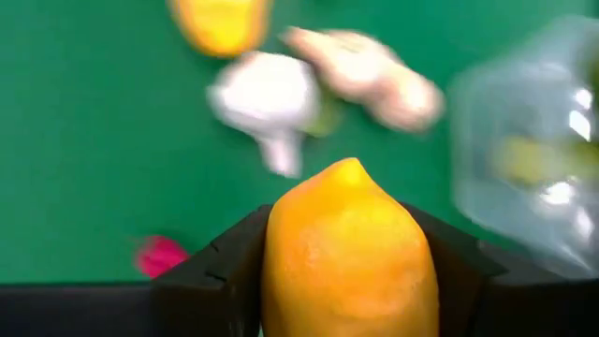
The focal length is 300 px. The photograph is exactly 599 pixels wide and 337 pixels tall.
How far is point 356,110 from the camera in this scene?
243 millimetres

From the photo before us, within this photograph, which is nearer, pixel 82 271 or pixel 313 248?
pixel 313 248

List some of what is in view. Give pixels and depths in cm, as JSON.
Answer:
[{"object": "yellow lemon", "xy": [348, 257], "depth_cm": 7.2}]

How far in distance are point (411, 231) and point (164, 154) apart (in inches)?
6.98

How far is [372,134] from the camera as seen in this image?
0.248 meters

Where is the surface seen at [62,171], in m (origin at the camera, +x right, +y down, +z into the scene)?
(-0.148, 0.002, 0.189)

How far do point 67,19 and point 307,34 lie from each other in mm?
152

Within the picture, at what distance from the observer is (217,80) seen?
213 mm

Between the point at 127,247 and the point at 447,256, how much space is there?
0.201 meters

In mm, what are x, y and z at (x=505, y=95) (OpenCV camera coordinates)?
(190, -67, 272)

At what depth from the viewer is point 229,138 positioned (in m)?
0.217

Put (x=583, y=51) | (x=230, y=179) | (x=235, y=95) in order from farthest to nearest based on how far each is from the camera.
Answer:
(x=583, y=51), (x=230, y=179), (x=235, y=95)

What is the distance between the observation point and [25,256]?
0.185m

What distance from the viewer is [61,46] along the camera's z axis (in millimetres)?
186

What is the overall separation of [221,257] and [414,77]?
19.3 centimetres

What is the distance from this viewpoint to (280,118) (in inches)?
6.89

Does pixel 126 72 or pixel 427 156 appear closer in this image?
pixel 126 72

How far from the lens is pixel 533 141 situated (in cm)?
25.0
